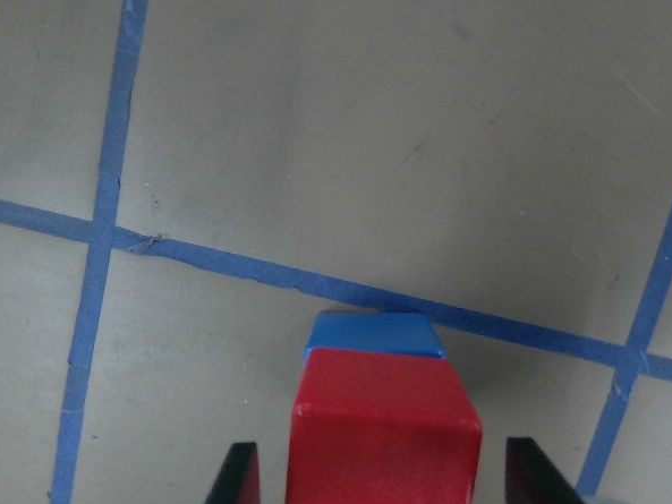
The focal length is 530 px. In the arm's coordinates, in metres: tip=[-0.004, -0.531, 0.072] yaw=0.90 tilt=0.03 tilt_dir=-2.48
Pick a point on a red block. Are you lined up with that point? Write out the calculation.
Red block: at (388, 430)
Where the gripper would land: (379, 461)
Offset right in the picture: about 0.001 m
Offset up in the picture: about 0.019 m
Picture right, in the arm's axes = (cos(yaw), sin(yaw)) = (cos(0.90), sin(0.90)) = (0.622, 0.783)
Picture up, in the arm's axes = (-sin(yaw), cos(yaw)) = (-0.783, 0.622)
Move = offset right * picture right + offset up * picture up = 0.001 * (0.622, 0.783) + 0.019 * (-0.783, 0.622) = (-0.014, 0.013) m
Goal = tip + move = (-0.004, -0.531) + (-0.014, 0.013) = (-0.018, -0.518) m
Distance to move = sqrt((-0.014)^2 + 0.013^2) = 0.019 m
Lined up (within 0.02 m)? 0.019 < 0.02, so yes
